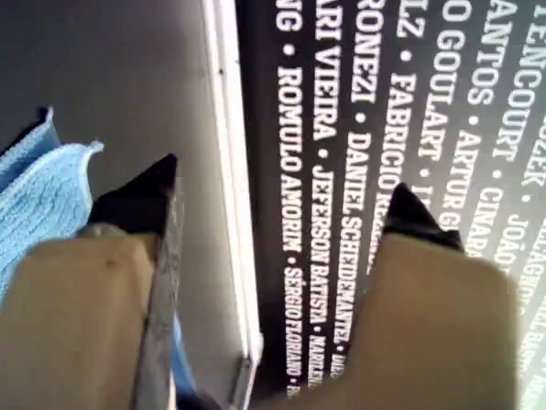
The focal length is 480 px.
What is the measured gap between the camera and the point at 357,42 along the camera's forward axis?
544mm

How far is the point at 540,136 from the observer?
22.85 inches

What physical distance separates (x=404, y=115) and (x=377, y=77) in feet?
0.195

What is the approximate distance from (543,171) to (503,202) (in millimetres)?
63

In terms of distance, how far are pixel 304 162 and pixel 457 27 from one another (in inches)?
9.62

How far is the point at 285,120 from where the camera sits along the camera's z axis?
620 millimetres

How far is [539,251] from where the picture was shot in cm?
69.4

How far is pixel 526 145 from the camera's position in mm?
591

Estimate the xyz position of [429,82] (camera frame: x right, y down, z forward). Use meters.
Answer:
(0.180, -0.142, 0.561)

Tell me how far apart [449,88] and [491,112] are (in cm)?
6.0

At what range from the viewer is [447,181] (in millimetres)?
641

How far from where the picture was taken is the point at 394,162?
0.636 meters

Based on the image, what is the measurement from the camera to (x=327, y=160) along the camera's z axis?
0.650m

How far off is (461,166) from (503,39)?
0.538 ft

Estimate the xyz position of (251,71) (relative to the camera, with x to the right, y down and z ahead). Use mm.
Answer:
(-26, -162, 582)

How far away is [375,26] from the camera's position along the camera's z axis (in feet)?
1.738

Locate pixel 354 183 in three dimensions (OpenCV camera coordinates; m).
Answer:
(0.112, -0.029, 0.667)

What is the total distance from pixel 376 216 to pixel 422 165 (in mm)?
106
